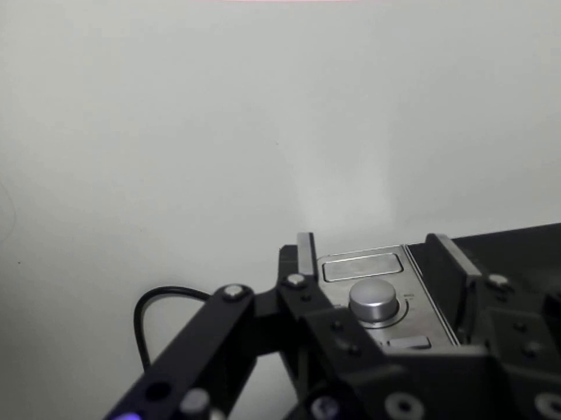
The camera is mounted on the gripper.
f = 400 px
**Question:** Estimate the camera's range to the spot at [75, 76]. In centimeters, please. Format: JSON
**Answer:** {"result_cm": 29.8}

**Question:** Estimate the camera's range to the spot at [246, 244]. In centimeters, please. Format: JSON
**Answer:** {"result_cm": 35.2}

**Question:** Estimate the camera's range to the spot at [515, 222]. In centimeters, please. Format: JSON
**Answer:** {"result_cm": 33.7}

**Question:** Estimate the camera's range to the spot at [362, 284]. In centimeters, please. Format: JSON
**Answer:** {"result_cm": 27.3}

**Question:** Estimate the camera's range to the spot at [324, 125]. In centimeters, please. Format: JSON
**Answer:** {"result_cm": 30.7}

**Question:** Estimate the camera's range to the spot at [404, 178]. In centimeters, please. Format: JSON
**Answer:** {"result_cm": 32.4}

